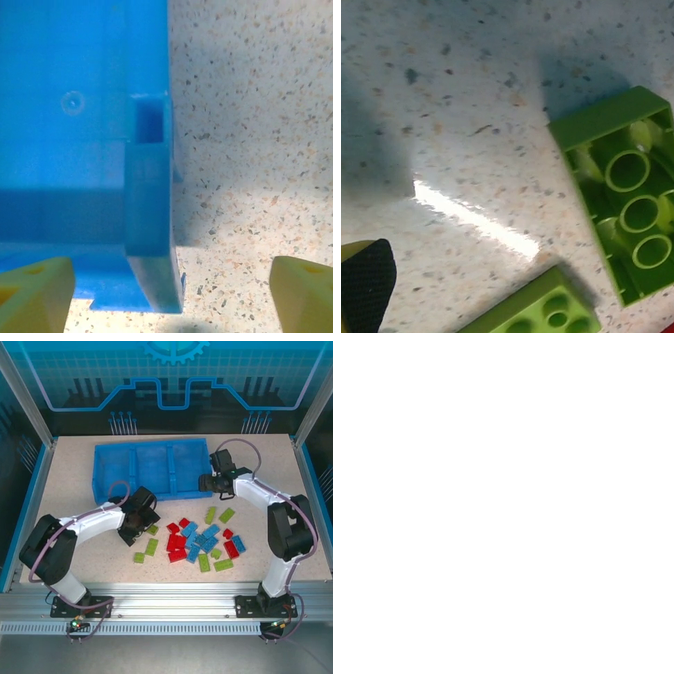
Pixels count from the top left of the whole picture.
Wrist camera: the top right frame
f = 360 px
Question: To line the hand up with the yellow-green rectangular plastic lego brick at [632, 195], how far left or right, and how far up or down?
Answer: It needs 19 mm right and 7 mm up.

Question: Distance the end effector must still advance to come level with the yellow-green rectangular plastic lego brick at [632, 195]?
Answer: Estimated 19 mm.

